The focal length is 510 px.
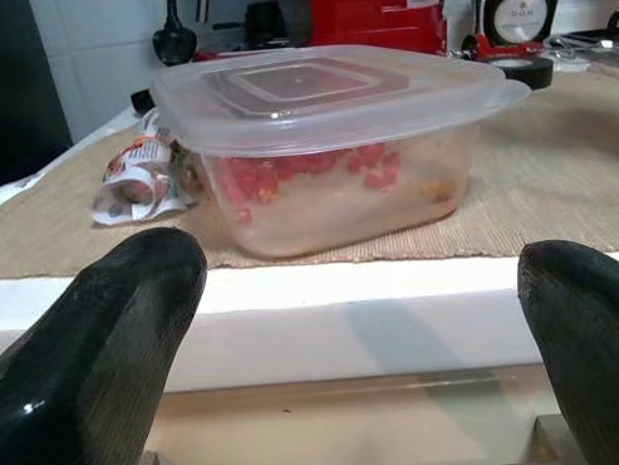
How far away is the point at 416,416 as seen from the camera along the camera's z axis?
227mm

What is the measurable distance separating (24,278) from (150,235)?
5.88 inches

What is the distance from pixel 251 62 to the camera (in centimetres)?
31.9

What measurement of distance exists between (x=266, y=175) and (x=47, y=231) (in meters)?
0.130

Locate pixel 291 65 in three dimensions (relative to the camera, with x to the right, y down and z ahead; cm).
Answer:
(-1.0, -9.7, 29.5)

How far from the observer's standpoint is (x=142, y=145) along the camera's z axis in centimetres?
26.6

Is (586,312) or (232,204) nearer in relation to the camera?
(586,312)

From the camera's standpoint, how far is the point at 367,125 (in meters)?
0.169

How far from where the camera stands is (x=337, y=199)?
0.195 metres

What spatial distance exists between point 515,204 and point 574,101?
0.208 metres

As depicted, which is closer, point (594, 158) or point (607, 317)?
point (607, 317)

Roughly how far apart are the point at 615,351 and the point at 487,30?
59.8cm

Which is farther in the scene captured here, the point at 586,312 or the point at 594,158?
the point at 594,158

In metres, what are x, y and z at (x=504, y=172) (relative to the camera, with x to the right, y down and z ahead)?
(0.101, -0.031, 0.264)

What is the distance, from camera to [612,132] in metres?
0.304

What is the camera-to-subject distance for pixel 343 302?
18.2cm

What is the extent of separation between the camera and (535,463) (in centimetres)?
21.8

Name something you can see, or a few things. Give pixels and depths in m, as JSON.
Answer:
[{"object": "crumpled wrapper", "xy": [136, 172], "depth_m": 0.238}]
